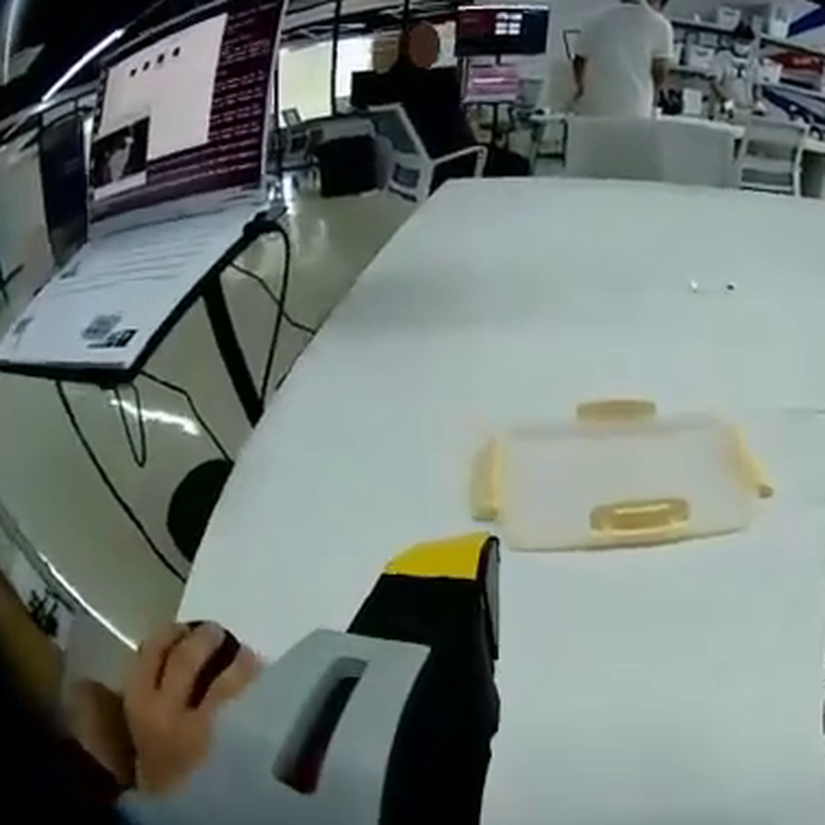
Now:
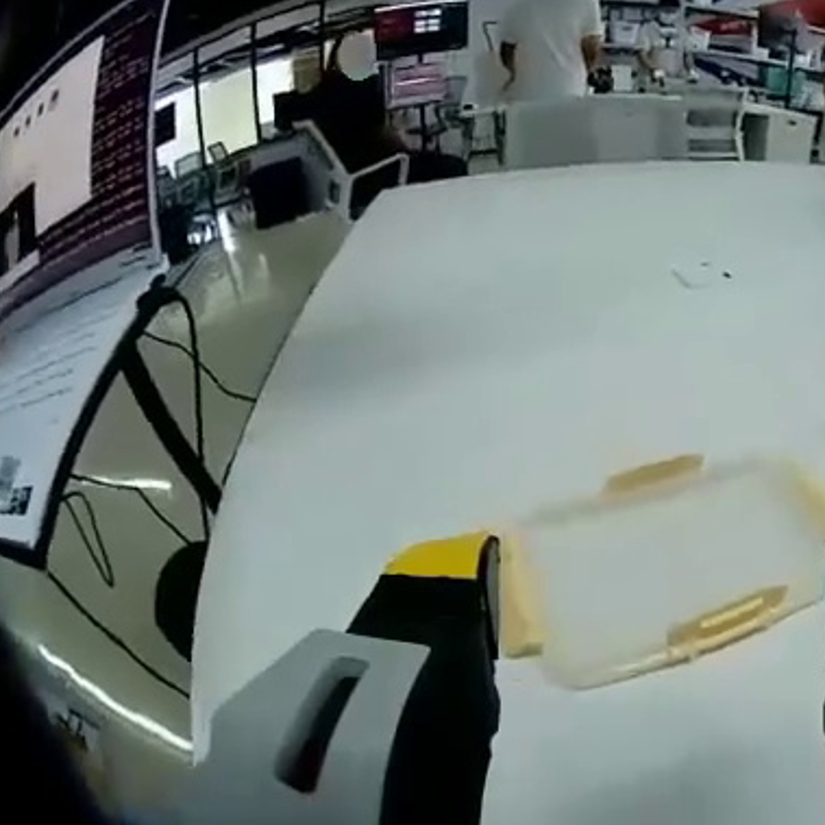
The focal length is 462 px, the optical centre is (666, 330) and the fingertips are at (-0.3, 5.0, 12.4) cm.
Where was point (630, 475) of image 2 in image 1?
[595, 407]
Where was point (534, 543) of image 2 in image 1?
[512, 445]
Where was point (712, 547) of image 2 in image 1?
[648, 473]
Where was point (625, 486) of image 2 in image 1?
[591, 418]
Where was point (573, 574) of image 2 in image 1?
[536, 470]
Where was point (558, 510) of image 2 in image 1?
[536, 427]
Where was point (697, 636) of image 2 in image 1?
[614, 525]
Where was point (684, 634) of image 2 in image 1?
[602, 518]
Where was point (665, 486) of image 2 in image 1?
[623, 426]
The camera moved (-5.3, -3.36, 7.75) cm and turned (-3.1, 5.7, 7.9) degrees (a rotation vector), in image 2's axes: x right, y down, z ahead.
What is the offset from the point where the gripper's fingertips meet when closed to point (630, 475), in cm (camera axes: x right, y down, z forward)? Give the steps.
In image 1: (595, 407)
Lens distortion: small
Without the rotation = (595, 407) rotated by (3.1, -5.7, -7.9) degrees = (558, 395)
Disparity in y = 395 − 475 = -80 px
Pixels from centre = 395 − 330 = 65 px
Depth = (focal length × move down − pixels from centre × move ahead) ÷ disparity = (462 × (-3.36) − 65 × 7.75) ÷ (-80) = (-1552.32 − 503.75) ÷ (-80) = -2056.07 ÷ (-80) = 25.7 cm
Right of the camera ≈ -2.1 cm
Down from the camera ≈ 8.4 cm
Offset = (right, down, depth) − fingertips = (-2.1, 8.4, 25.7) − (-0.3, 5.0, 12.4) = (-1.8, 3.4, 13.3) cm
Would the fingertips close on that exact spot? no
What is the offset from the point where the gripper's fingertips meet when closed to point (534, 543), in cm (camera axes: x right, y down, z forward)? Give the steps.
In image 1: (512, 445)
Lens distortion: too large to triangulate
Depth ≈ 23.2 cm
Right of the camera ≈ -7.4 cm
Down from the camera ≈ 11.9 cm
Offset = (right, down, depth) − fingertips = (-7.4, 11.9, 23.2) − (-0.3, 5.0, 12.4) = (-7.1, 6.9, 10.8) cm
Would the fingertips close on that exact spot? no
